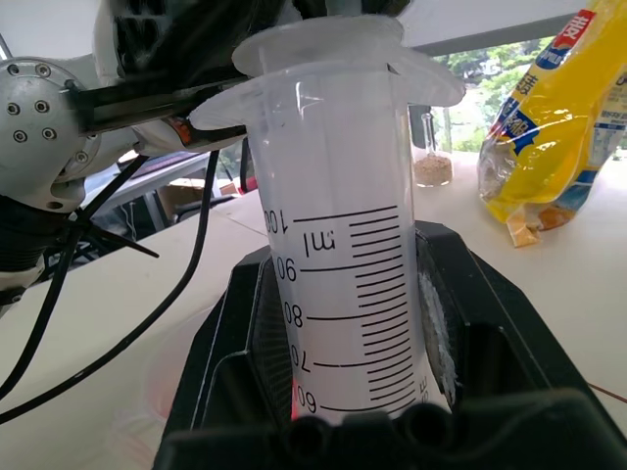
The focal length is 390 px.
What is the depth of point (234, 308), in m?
0.072
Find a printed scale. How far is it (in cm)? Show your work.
Position in the image: (357, 294)
Opposite edges: (299, 23), (428, 390)
Size in pixels = √((428 - 299)² + (390 - 23)²) = 389 px
Actual size ≈ 8.4 cm
Distance from the camera = focal length × actual size / size in pixels = 390 × 8.4 / 389 = 8.4 cm
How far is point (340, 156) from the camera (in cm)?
7.4
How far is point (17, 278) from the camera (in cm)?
21.8
